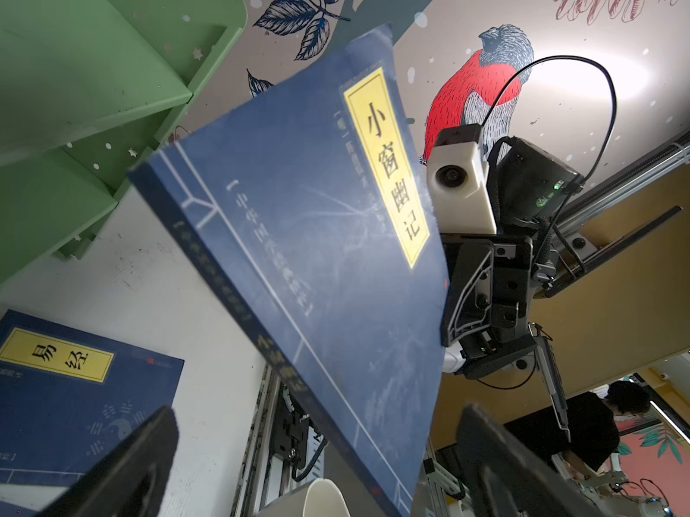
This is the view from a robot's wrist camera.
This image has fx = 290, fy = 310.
Subtracting the depth of pixel <269, 409> from that of pixel <525, 93> gives 9.4cm.
Of the two, pixel <651, 29> and pixel <202, 447>, the farther is pixel <651, 29>.
The actual distance between pixel <651, 29> and pixel <269, 409> is close to 86.7cm.
Pixel <215, 394> lies at a distance from pixel <77, 258> of about 25.2cm.
The camera's distance to pixel <215, 394> comes out to 41.5cm.
Comparing how far pixel <77, 258> and pixel <74, 431> are from the camera, the nearer is pixel <74, 431>.
Measured in 3D, the distance from pixel <74, 431> to pixel <525, 93> is 80.5cm.
